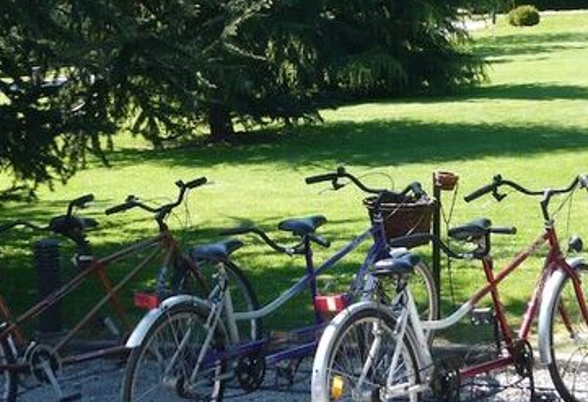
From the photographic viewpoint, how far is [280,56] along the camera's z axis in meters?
22.2

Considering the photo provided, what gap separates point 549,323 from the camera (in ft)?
22.3

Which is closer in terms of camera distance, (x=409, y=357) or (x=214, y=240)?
(x=409, y=357)

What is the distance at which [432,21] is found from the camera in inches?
1032

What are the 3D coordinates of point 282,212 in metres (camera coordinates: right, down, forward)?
(-0.11, 0.11, 14.49)

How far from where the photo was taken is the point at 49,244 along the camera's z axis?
8.34 meters

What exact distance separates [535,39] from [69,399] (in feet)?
135

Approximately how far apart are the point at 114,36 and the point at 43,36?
58 cm

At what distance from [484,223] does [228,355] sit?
134 cm

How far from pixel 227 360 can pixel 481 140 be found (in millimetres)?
13940

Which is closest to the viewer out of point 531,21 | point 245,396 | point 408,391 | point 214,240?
point 408,391

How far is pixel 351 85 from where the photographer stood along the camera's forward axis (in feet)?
81.6

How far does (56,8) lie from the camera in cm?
943

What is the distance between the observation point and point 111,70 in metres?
9.61

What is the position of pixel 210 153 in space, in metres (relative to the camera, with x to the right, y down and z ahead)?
(-1.21, -0.69, 21.10)

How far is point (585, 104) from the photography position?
973 inches

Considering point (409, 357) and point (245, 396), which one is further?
point (245, 396)

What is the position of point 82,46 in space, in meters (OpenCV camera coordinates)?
(-1.35, -0.99, 9.25)

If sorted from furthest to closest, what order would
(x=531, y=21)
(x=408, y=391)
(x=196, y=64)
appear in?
(x=531, y=21) → (x=196, y=64) → (x=408, y=391)

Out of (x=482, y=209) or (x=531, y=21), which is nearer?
(x=482, y=209)

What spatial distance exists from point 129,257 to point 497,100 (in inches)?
630

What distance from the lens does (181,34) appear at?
10.5 m

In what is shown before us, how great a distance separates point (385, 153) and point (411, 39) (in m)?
8.04
